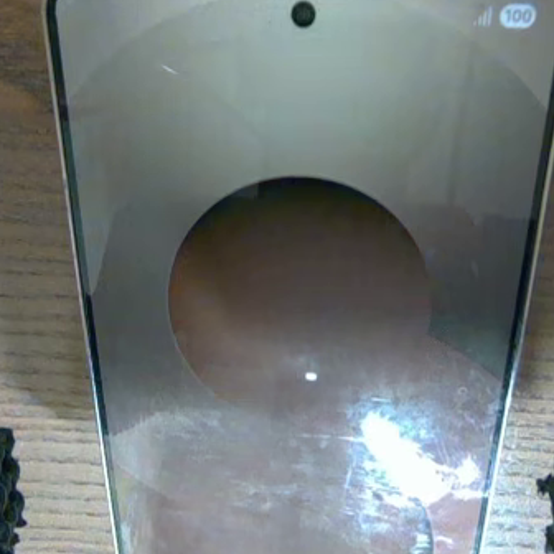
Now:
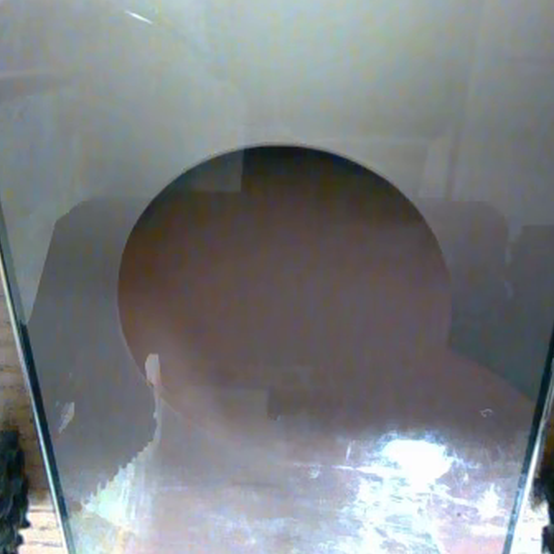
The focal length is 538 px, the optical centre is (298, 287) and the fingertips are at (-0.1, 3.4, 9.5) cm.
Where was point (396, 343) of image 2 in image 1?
[387, 333]
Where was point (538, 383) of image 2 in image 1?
[503, 366]
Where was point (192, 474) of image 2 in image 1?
[220, 444]
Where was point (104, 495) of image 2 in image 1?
[146, 463]
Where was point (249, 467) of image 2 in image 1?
[268, 438]
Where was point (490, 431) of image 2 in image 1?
[466, 406]
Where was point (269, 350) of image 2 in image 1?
[285, 338]
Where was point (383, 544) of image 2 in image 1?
[379, 507]
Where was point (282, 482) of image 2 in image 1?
[295, 451]
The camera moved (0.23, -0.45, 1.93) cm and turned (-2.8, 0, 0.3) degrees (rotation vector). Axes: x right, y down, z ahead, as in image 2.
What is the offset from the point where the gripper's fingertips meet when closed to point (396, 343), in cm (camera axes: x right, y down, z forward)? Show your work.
Same point in image 1: (387, 333)
Lens distortion: small
With the camera's turn undone = (387, 333) rotated by (2.8, 0, -0.3) degrees = (387, 306)
Shift in y = 306 - 343 = -37 px
Pixels from centre = 306 - 287 = 19 px
Depth = (focal length × move down - pixels from centre × move ahead) / shift = (538 × (-0.45) - 19 × 1.93) / (-37) = (-242.1 - 36.67) / (-37) = -278.77 / (-37) = 7.5 cm
Right of the camera = (x - centre x) × depth / focal length = (396 - 298) × 7.5 / 538 = 1.4 cm
Down from the camera = (y - centre y) × depth / focal length = (343 - 287) × 7.5 / 538 = 0.8 cm
From the fingertips = (right, down, depth) - fingertips = (1.4, 0.8, 7.5) - (-0.1, 3.4, 9.5) = (1.5, -2.6, -2.0) cm
Would closing now pinch that exact spot? no
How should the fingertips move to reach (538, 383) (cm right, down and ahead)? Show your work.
Same point in image 1: (503, 366)
Lens distortion: small
With the camera's turn undone = (503, 366) rotated by (2.8, 0, -0.3) degrees = (502, 338)
Shift in y = 338 - 383 = -45 px
Pixels from centre = 338 - 287 = 51 px
Depth = (focal length × move down - pixels from centre × move ahead) / shift = (538 × (-0.45) - 51 × 1.93) / (-45) = (-242.1 - 98.43) / (-45) = -340.53 / (-45) = 7.6 cm
Right of the camera = (x - centre x) × depth / focal length = (538 - 298) × 7.6 / 538 = 3.4 cm
Down from the camera = (y - centre y) × depth / focal length = (383 - 287) × 7.6 / 538 = 1.4 cm
From the fingertips = (right, down, depth) - fingertips = (3.4, 1.4, 7.6) - (-0.1, 3.4, 9.5) = (3.5, -2.0, -1.9) cm
Would closing now pinch that exact spot? no
